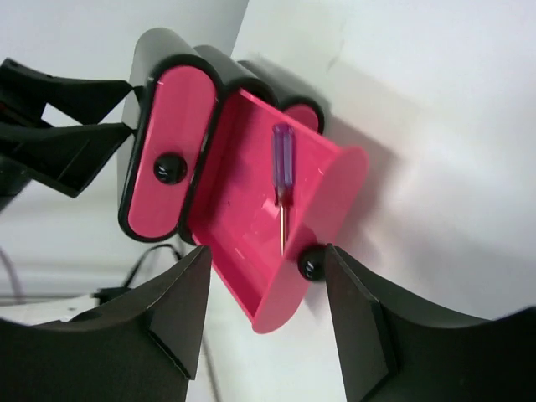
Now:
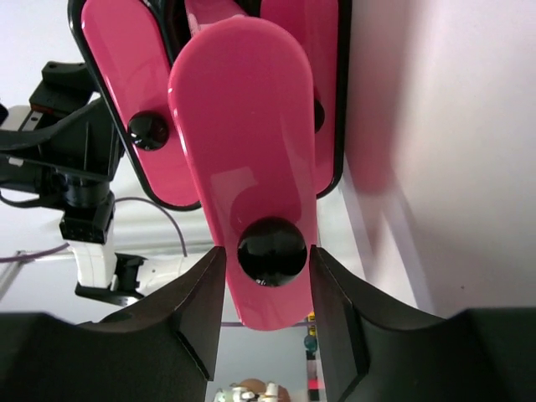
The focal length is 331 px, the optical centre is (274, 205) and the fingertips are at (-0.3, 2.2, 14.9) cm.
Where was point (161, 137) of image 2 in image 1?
[181, 177]
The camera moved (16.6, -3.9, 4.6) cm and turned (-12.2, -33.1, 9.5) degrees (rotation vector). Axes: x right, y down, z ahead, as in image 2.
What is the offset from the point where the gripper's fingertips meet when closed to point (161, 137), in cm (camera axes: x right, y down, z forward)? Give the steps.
Match in image 1: (181, 177)
Lens distortion: small
Corrected for the turn = (181, 177) rotated by (12.2, 33.1, -9.5) degrees = (368, 102)
Shift in x = 368 - 161 = 207 px
Pixels from centre = 368 - 274 = 94 px
Depth = (focal length * move right - pixels from centre * move ahead) / shift = (331 * 16.6 - 94 * 4.6) / 207 = (5494.6 - 432.4) / 207 = 5062.2 / 207 = 24.5 cm
Right of the camera = (x - centre x) * depth / focal length = (161 - 274) * 24.5 / 331 = -8.4 cm
Down from the camera = (y - centre y) * depth / focal length = (137 - 205) * 24.5 / 331 = -5.0 cm
Offset = (right, down, depth) - fingertips = (-8.4, -5.0, 24.5) - (-0.3, 2.2, 14.9) = (-8.1, -7.2, 9.6) cm
Would the fingertips close on that exact spot? no
